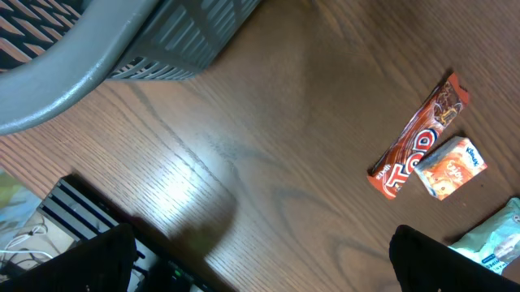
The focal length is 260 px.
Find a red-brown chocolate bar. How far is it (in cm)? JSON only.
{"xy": [447, 101], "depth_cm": 33.6}
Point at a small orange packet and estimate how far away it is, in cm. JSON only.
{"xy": [444, 170], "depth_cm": 33.4}
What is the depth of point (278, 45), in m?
0.348
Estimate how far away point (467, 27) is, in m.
0.346
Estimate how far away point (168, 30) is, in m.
0.168
